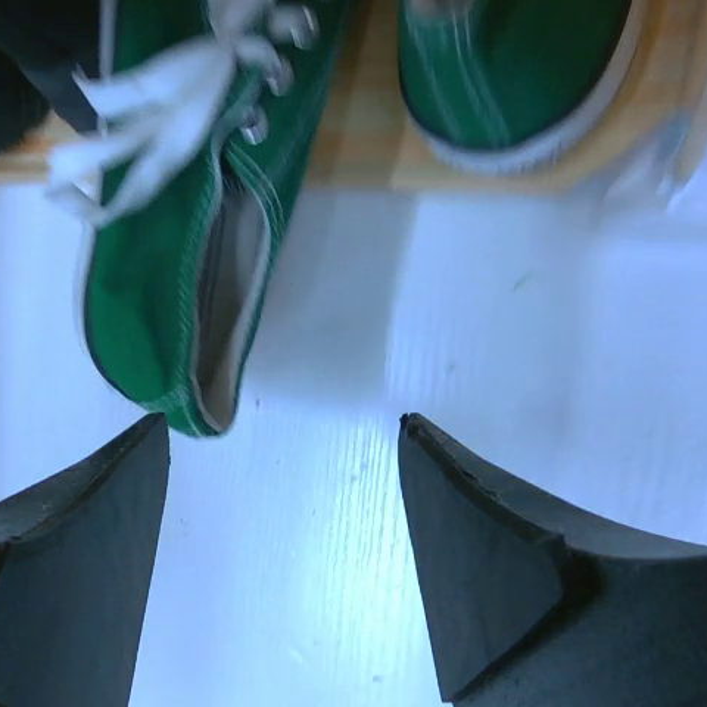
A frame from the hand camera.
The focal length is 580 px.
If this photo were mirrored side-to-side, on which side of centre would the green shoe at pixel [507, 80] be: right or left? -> Left
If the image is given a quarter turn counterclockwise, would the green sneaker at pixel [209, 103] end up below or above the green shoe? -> Below
